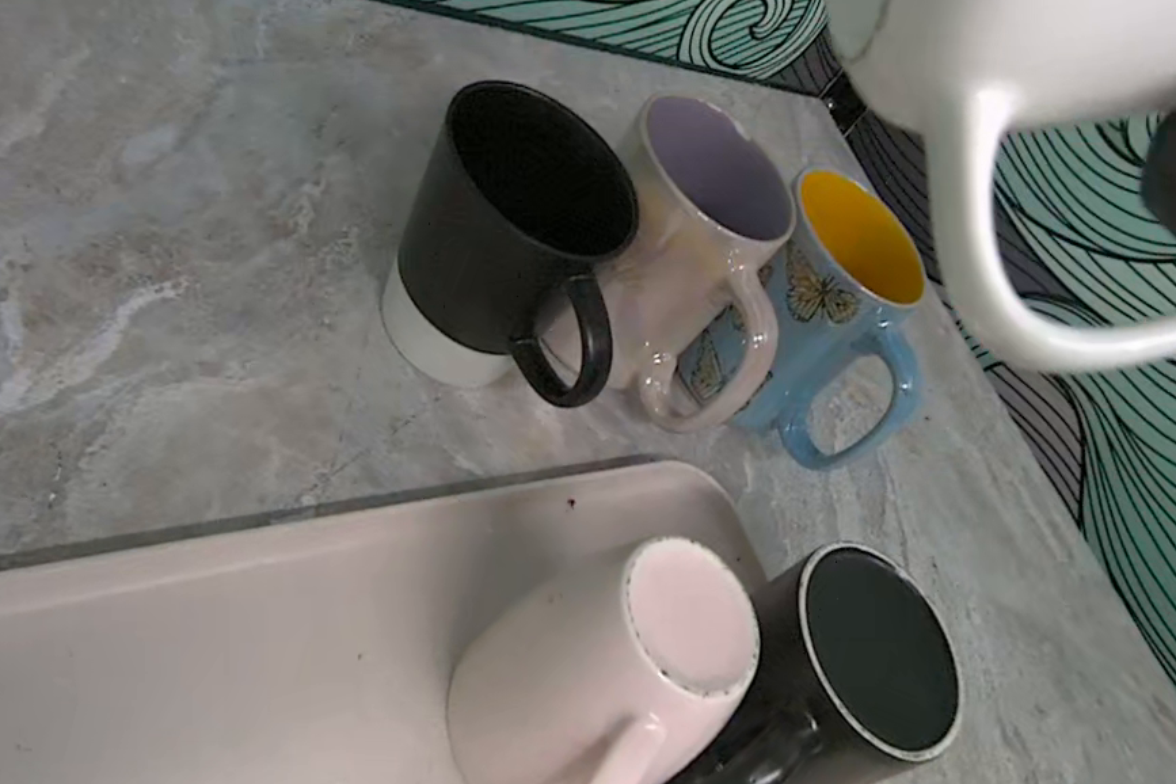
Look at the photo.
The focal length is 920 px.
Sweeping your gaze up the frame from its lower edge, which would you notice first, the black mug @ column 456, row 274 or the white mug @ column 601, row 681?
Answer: the white mug
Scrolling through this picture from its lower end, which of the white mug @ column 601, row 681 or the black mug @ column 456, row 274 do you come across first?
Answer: the white mug
